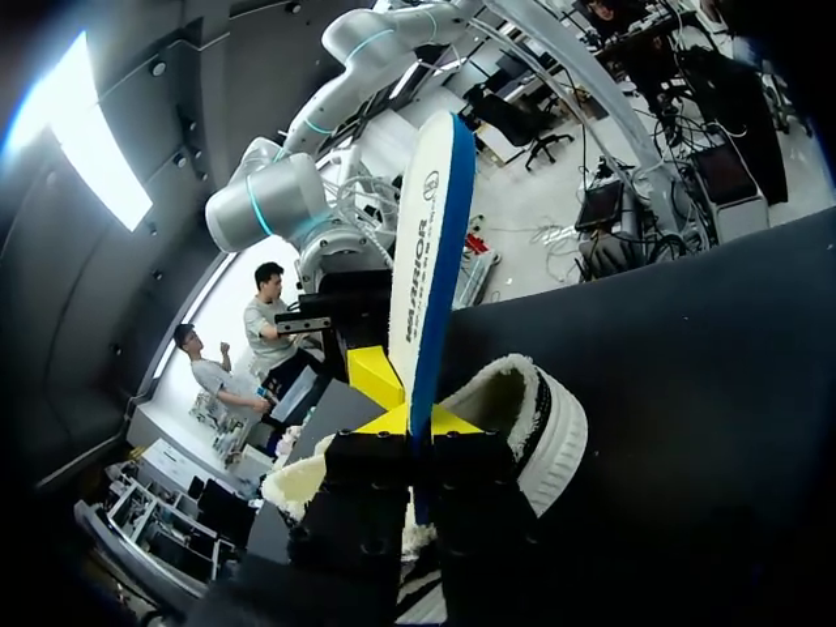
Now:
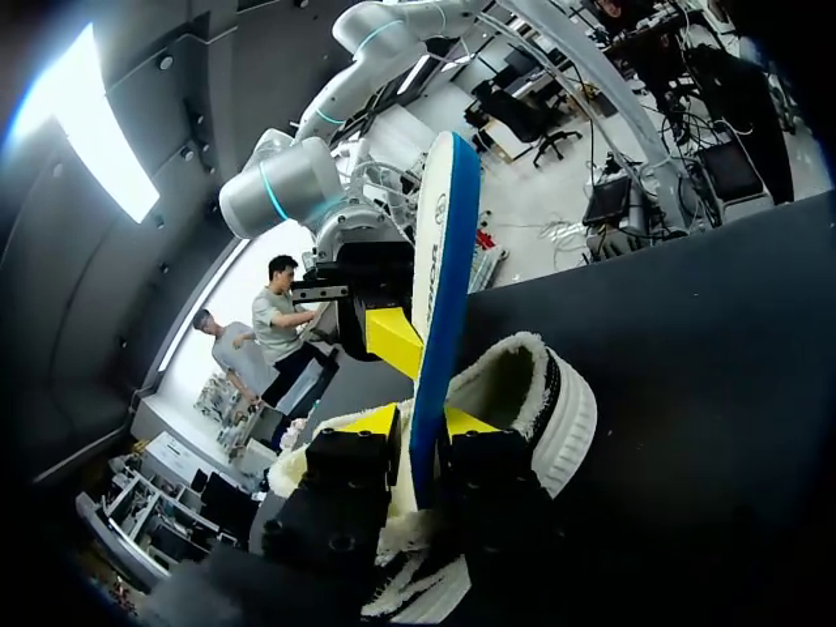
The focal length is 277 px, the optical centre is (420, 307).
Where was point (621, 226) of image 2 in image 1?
[613, 231]
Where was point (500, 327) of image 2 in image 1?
[492, 346]
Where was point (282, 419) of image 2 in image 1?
[277, 427]
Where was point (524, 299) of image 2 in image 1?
[515, 318]
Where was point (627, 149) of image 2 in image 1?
[619, 153]
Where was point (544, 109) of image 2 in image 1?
[535, 112]
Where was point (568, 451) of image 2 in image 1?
[558, 468]
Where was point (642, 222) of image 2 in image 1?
[634, 227]
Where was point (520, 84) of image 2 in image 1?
[512, 87]
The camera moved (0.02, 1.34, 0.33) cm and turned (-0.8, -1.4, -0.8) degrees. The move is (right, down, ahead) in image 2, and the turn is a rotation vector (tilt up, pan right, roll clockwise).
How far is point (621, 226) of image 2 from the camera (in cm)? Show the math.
Same point in image 1: (613, 231)
Lens distortion: too large to triangulate
Depth by eye: about 71.8 cm
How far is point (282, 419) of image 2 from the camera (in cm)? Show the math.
Same point in image 1: (277, 427)
Lens distortion: too large to triangulate
Depth by eye: about 362.0 cm
